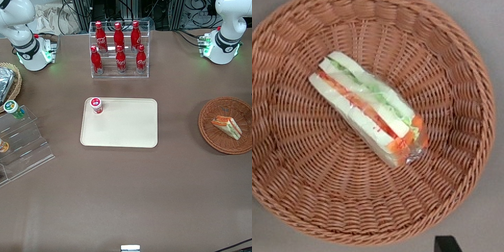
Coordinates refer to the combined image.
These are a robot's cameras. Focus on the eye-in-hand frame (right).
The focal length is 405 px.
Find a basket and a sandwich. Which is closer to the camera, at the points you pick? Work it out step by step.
Basket: at (256, 155), depth ≈ 46.5 cm
Sandwich: at (366, 107), depth ≈ 38.6 cm
Comparison: 38.6 < 46.5
Answer: sandwich
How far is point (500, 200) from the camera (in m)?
0.52
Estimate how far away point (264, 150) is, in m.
0.48
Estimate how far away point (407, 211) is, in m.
0.48
